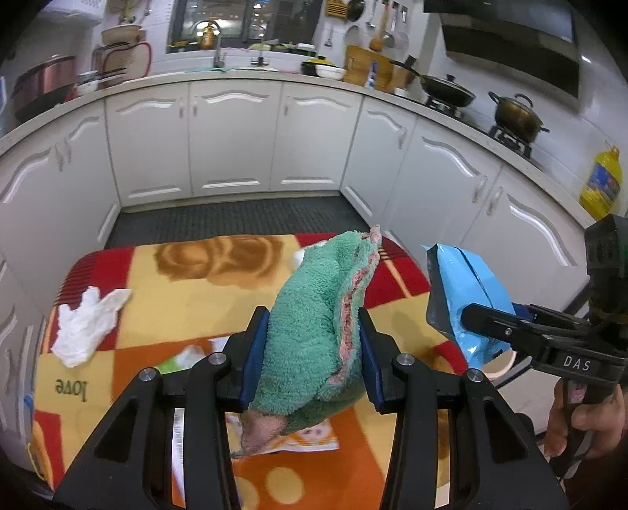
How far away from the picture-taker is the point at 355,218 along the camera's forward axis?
1413 mm

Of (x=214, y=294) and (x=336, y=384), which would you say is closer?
(x=336, y=384)

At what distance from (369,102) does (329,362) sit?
4.496 ft

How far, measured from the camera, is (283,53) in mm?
1205

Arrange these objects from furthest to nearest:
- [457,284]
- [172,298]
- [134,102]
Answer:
[134,102]
[172,298]
[457,284]

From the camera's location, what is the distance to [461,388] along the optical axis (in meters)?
0.062

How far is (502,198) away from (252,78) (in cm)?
114.5

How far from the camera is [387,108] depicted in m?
0.985

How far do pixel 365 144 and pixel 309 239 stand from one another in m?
1.064

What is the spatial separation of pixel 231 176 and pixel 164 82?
0.656 metres

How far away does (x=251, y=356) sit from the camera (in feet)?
0.266

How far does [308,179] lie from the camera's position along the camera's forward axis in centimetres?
142.8

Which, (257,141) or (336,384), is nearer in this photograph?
(336,384)

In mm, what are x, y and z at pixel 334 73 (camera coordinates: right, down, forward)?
(137, -1031, 1076)

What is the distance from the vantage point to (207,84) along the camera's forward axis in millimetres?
836

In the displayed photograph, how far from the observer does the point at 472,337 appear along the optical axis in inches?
5.31

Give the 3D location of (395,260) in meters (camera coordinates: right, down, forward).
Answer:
(0.138, 0.007, 0.381)

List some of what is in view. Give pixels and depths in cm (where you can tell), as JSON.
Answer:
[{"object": "yellow oil jug", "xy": [600, 182]}, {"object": "black wok", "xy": [445, 93], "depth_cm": 85.3}, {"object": "brass lidded pot", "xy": [515, 116]}, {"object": "green terry cloth", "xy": [318, 314], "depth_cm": 10.5}, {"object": "dark ribbed floor mat", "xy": [235, 218], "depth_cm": 123.6}]
